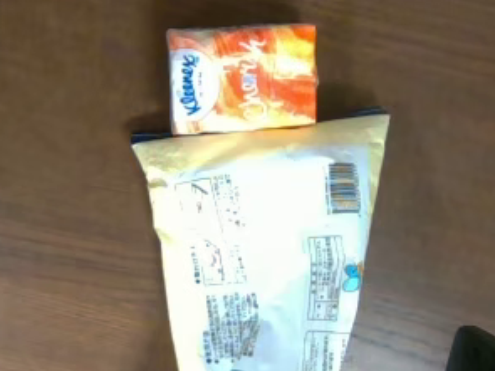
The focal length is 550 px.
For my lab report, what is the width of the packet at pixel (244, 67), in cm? I'd estimate 5.1 centimeters.
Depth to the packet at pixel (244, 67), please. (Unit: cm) Around 26.9 centimeters.
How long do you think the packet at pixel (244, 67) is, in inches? It measures roughly 2.8 inches.
